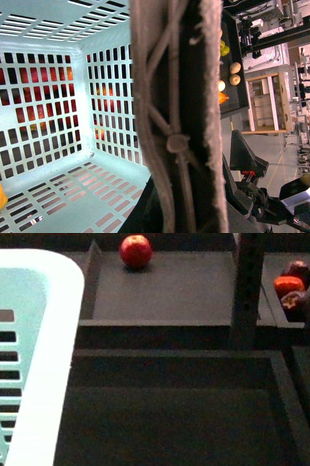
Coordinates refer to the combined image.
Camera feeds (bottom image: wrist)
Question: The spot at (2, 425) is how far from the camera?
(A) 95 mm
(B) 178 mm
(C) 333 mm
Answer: C

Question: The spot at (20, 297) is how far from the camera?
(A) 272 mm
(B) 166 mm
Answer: A

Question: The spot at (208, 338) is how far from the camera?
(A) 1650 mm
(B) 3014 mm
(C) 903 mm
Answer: C

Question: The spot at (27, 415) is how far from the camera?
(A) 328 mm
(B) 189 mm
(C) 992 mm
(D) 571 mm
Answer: B

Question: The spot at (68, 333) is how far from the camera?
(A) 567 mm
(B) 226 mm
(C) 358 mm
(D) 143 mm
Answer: B

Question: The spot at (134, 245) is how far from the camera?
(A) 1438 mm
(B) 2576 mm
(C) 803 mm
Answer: A

